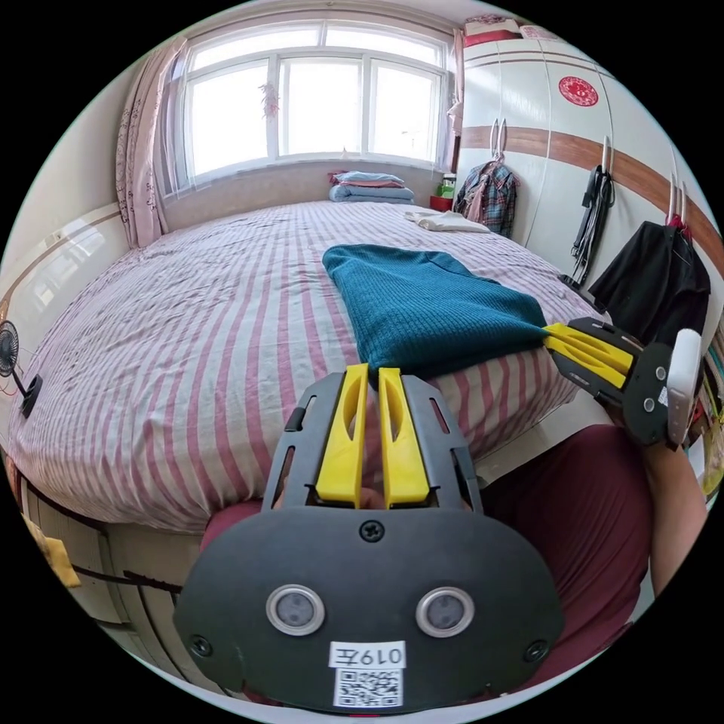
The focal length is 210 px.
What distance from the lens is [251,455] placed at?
9.47 inches

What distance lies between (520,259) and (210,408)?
1223 mm

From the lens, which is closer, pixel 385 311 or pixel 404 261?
pixel 385 311

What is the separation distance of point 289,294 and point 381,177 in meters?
2.312

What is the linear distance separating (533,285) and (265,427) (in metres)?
0.859

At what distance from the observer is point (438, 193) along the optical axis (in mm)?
2552

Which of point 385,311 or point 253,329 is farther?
point 253,329

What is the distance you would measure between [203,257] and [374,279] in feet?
3.335

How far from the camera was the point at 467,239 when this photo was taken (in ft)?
3.019

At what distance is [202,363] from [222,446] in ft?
0.543

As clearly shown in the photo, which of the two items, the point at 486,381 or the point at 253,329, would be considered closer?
the point at 486,381

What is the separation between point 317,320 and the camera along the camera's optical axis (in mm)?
389

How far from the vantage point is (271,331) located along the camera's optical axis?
14.29 inches

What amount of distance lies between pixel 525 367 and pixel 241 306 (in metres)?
0.631

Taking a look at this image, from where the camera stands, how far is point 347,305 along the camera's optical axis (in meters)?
0.376

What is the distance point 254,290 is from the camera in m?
0.498

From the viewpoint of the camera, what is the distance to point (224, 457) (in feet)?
0.760

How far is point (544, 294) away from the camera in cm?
53.0

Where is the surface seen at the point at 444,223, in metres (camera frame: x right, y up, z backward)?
(0.481, 0.868, -1.069)

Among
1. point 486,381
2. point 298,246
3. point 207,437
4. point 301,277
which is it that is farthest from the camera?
point 298,246

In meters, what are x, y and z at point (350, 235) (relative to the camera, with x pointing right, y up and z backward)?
(-0.069, 0.599, -0.865)

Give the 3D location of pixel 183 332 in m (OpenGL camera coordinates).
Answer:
(-0.425, 0.080, -0.385)

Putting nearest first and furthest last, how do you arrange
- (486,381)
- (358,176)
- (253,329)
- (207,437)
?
(207,437), (486,381), (253,329), (358,176)
